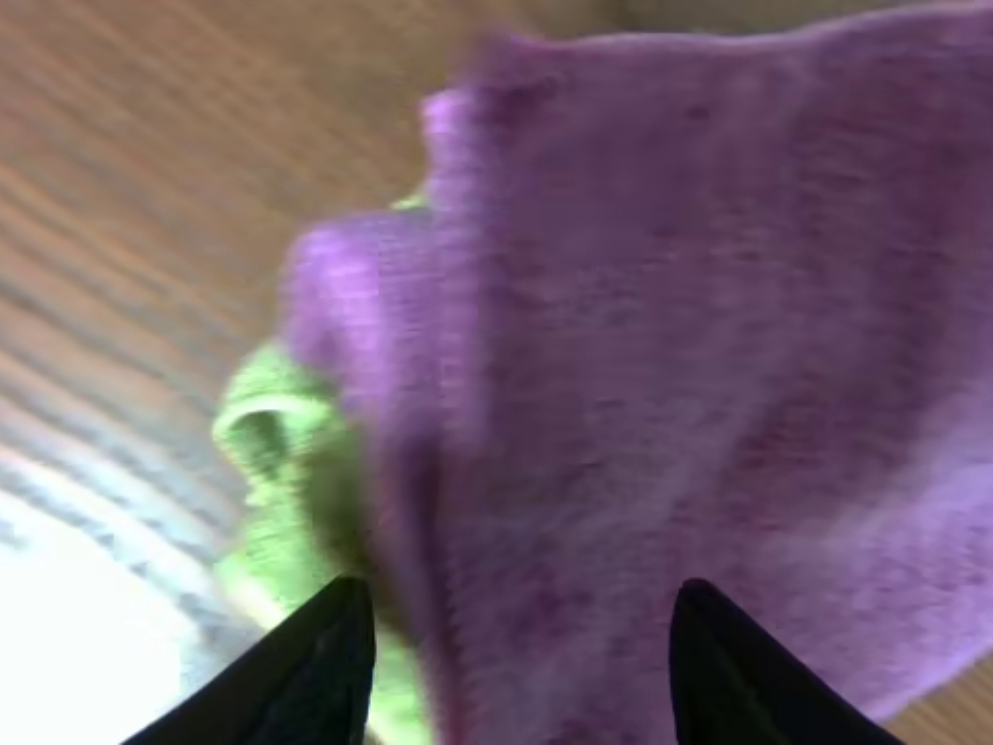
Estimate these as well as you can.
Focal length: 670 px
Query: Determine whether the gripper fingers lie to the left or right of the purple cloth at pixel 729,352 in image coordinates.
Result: left
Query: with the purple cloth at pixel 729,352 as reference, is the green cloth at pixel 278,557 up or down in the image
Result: down
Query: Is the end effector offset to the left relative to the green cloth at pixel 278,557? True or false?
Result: false
